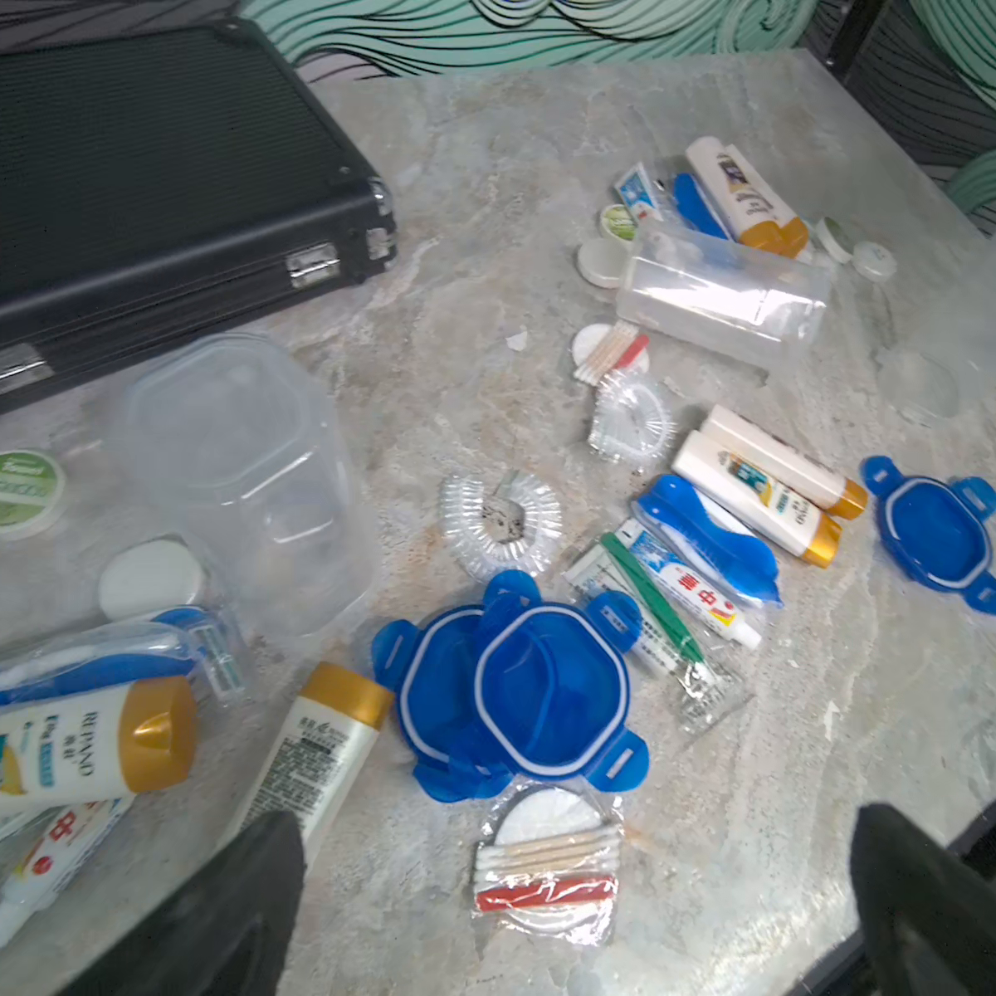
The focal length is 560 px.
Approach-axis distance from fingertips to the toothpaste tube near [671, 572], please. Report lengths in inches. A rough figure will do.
9 in
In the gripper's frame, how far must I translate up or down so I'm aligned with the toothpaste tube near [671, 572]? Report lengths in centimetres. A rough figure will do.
down: 10 cm
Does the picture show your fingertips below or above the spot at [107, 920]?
above
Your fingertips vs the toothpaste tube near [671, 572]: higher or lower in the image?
lower
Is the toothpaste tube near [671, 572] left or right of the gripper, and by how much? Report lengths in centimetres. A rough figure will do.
right: 6 cm
